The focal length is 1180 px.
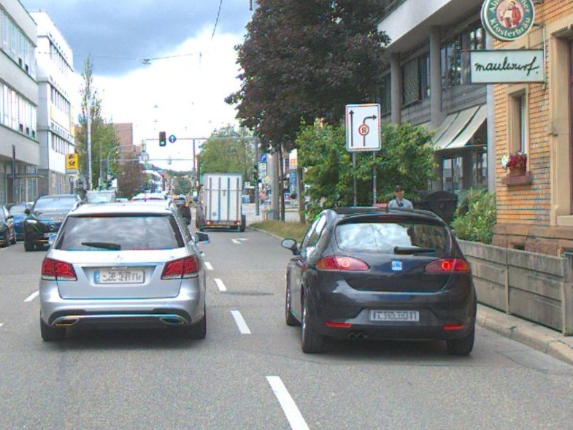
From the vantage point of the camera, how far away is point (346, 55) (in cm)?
3831

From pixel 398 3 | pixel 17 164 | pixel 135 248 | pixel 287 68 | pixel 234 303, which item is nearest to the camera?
pixel 135 248

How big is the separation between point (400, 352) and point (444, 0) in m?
27.6

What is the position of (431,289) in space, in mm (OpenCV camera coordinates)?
(1372, 672, 11282)

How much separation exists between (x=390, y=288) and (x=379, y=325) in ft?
1.24

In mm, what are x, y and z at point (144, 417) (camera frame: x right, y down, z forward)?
(-1000, 1367, 8314)

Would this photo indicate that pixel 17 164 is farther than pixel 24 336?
Yes

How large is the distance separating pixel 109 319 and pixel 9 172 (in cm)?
6190

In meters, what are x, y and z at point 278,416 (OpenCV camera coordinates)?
(-0.06, 1.36, 8.37)

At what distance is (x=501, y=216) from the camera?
21.4m

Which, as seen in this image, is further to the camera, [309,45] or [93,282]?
[309,45]

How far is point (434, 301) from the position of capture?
11188 millimetres

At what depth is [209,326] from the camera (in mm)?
12949

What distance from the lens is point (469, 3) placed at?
37823 mm

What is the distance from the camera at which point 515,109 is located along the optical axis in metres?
20.6

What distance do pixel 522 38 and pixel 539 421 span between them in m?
11.2

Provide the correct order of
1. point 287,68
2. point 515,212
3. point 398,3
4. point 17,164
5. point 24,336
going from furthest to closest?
point 17,164, point 398,3, point 287,68, point 515,212, point 24,336

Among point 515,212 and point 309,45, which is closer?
point 515,212

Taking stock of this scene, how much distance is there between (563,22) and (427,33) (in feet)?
88.1

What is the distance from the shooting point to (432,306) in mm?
11238

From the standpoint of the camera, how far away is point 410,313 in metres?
11.2

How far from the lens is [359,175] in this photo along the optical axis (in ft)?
102

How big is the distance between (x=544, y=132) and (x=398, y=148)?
1446 cm
